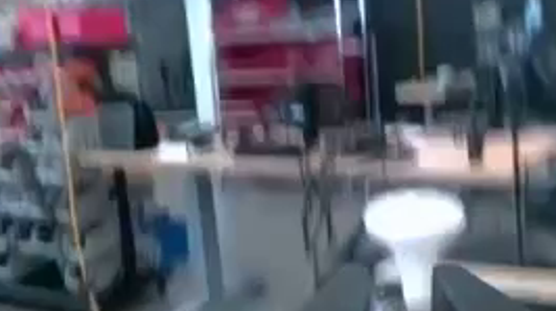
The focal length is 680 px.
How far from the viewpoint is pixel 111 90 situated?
3.015 m

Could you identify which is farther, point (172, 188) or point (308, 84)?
point (172, 188)

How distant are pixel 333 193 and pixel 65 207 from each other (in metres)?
1.342

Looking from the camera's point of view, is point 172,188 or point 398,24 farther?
point 398,24

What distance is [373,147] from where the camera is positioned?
86.61 inches

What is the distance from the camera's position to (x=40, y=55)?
296.5 centimetres

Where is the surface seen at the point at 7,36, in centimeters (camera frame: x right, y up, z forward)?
(-120.5, 53.3, 318.4)

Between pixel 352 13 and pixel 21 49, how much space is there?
8.530ft

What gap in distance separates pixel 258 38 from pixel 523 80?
456.8 centimetres

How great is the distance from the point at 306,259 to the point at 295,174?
1.542m

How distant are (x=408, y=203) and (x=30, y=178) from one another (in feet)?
9.326

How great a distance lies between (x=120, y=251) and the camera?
10.607 ft

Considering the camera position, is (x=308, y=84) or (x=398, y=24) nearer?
(x=308, y=84)

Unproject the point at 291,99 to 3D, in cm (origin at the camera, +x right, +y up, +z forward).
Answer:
(5.5, 20.0, 243.4)

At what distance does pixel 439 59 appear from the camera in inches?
189.49

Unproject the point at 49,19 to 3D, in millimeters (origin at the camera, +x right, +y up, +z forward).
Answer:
(-932, 557, 2906)

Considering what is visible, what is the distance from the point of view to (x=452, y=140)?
2243mm

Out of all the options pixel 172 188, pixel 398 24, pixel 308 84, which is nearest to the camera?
pixel 308 84

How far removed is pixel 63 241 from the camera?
10.195 feet

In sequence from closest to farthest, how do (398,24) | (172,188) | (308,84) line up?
(308,84)
(172,188)
(398,24)

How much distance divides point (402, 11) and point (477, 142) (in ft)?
10.004

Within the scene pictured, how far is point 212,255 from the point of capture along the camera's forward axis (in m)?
3.141

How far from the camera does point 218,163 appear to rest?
2.447 m
